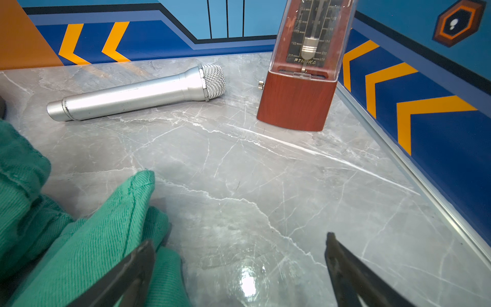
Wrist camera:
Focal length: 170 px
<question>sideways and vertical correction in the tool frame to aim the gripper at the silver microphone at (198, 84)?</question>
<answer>2.4 inches left; 2.2 inches up</answer>
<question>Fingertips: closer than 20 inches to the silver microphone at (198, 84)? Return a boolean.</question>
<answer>true</answer>
